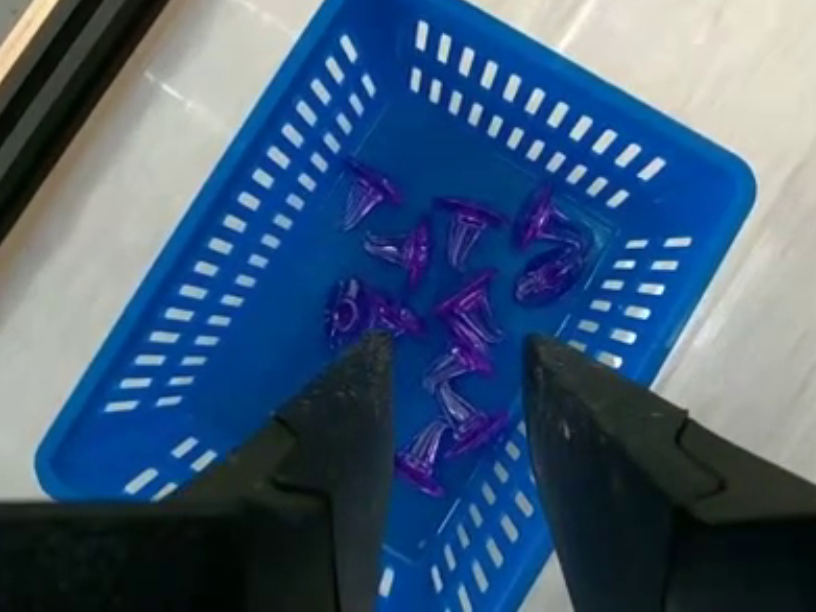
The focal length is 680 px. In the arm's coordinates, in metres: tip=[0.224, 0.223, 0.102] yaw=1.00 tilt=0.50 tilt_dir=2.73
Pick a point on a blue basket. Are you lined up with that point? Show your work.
Blue basket: pixel (414, 257)
Where the gripper would land: (460, 353)
Offset right in the picture ~ -0.014 m
Offset up in the picture ~ 0.029 m
Picture right, in the arm's axes = (cos(yaw), sin(yaw)) = (cos(1.00), sin(1.00)) = (0.540, 0.841)
Picture up, in the arm's axes = (-sin(yaw), cos(yaw)) = (-0.841, 0.540)
Move = offset right * picture right + offset up * picture up = -0.014 * (0.540, 0.841) + 0.029 * (-0.841, 0.540) = (-0.032, 0.004) m
Target = tip + move = (0.224, 0.223) + (-0.032, 0.004) = (0.192, 0.227) m
Length of the move = sqrt((-0.032)**2 + 0.004**2) = 0.032 m
Lined up (within 0.02 m)? 0.032 >= 0.02, so no
